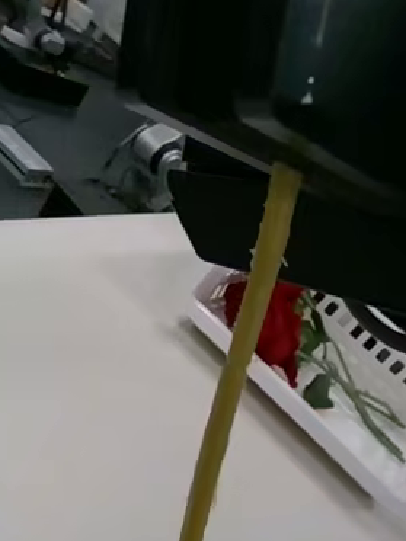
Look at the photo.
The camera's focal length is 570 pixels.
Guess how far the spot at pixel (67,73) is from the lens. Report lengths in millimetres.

Maybe 3857mm.

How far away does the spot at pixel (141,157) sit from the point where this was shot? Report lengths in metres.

Roughly 2.111m from the viewpoint.

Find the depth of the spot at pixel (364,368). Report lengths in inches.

Roughly 32.9in from the viewpoint.

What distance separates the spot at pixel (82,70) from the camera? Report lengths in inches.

Somewhere near 192.2in.

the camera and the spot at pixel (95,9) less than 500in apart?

Yes.

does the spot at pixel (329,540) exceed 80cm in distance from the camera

No.

